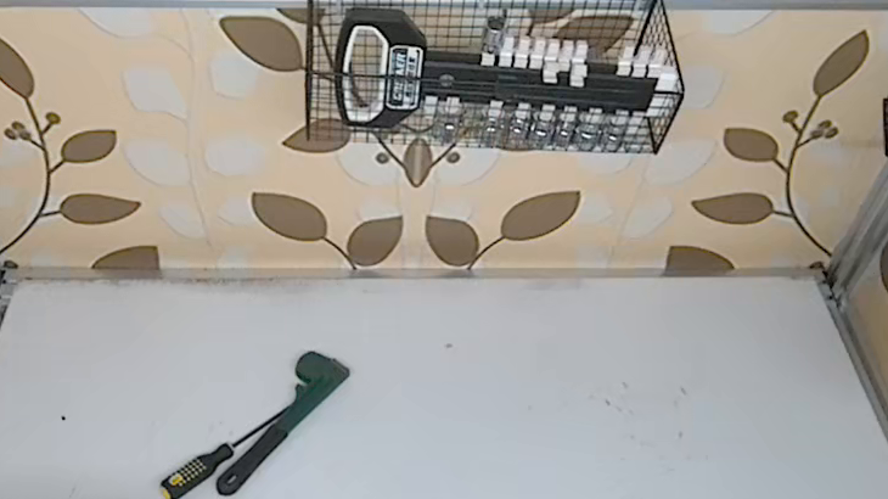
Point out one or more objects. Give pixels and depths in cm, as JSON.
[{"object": "green pipe wrench", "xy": [321, 376], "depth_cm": 109.7}, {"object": "black yellow screwdriver", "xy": [196, 469], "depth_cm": 100.8}]
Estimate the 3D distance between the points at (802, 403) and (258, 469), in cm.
66.1
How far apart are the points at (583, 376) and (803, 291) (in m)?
0.357
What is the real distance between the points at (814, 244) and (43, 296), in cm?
105.7
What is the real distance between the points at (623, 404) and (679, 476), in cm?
10.7
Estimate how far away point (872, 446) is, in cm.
105.6
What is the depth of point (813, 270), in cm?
125.3
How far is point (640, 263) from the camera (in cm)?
124.4
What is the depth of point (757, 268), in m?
1.248
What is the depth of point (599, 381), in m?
1.112
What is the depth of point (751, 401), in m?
1.091
